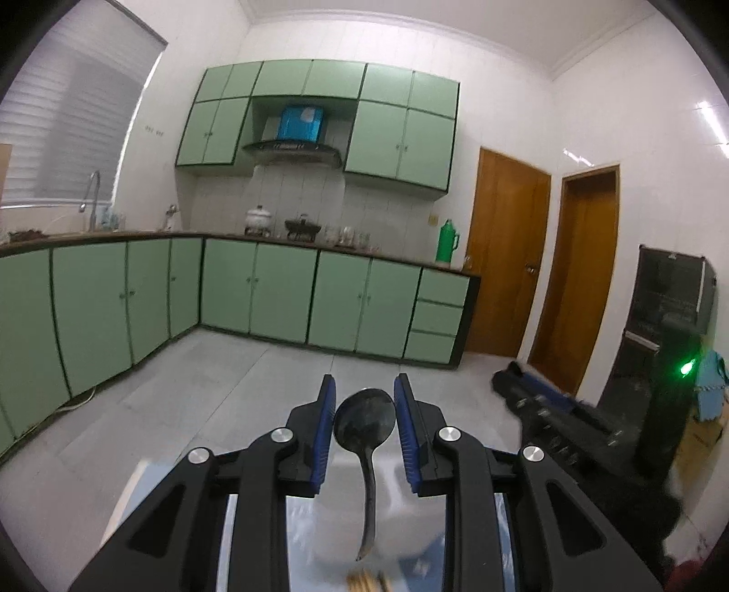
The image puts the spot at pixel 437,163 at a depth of 1.84 m.
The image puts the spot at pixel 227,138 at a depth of 1.76 m.
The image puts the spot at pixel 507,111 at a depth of 2.07 m.
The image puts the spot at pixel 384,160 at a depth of 1.83 m.
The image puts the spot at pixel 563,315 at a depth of 2.25 m.
